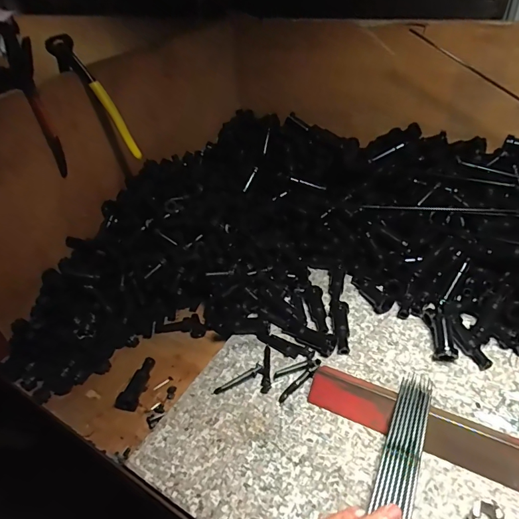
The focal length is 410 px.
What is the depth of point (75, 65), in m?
0.51
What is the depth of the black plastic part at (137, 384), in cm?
48.8
